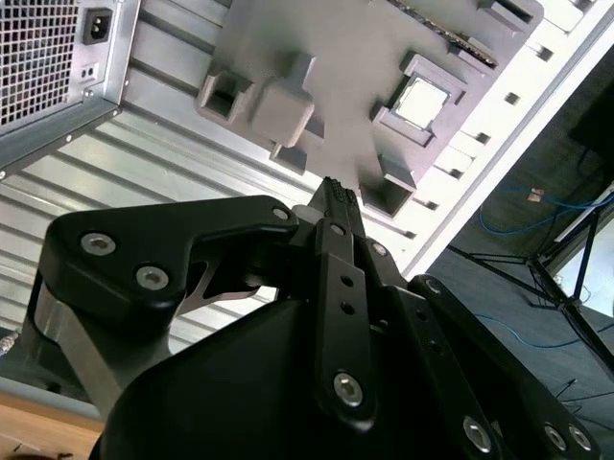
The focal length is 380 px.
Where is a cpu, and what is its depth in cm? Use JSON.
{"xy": [422, 101], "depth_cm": 31.4}
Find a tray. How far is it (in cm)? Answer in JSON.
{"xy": [355, 57], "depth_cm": 31.1}
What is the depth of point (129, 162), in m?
0.38
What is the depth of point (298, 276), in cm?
11.0
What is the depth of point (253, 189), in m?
0.39
